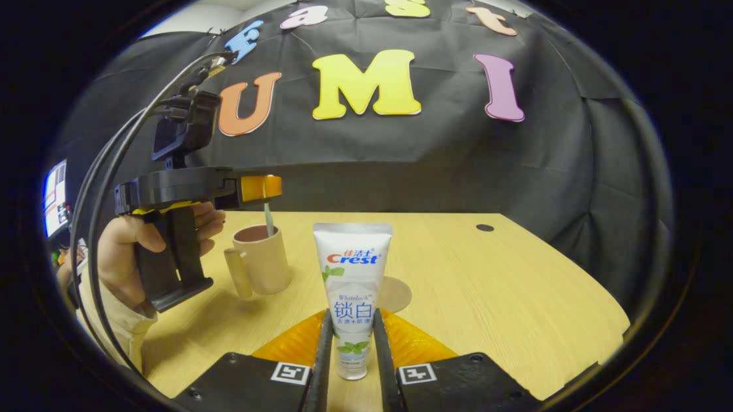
What depth would a depth sensor at the camera report for the handle located at (234, 274)? A rough figure will do.
228 mm.
Along the viewing direction, how far away is the cup located at (260, 260)? A rough figure will do.
261 mm.
which one is more distant the toothpaste located at (351, 293) or the coaster located at (395, 293)
The coaster.
Give the 3D distance separating the cup located at (260, 260) and point (221, 108). A rough figure will do.
888 mm.
Is the bench located at (494, 293) less than 120 mm from the camera?
No.
